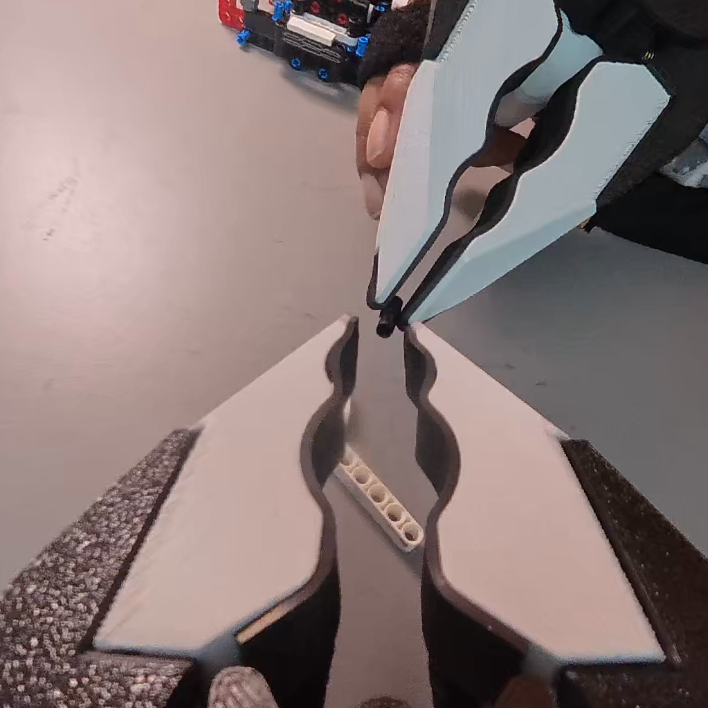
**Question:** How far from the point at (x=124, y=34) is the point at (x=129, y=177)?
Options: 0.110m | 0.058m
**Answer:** 0.110m

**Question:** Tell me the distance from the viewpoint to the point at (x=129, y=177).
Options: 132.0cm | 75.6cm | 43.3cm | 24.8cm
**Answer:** 24.8cm

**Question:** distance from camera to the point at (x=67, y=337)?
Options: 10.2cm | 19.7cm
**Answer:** 19.7cm

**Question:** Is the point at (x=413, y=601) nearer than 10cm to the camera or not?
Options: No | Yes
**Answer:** No

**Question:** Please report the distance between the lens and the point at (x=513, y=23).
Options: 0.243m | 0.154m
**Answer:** 0.154m

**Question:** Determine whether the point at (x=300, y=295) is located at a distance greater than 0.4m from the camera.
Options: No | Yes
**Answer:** No

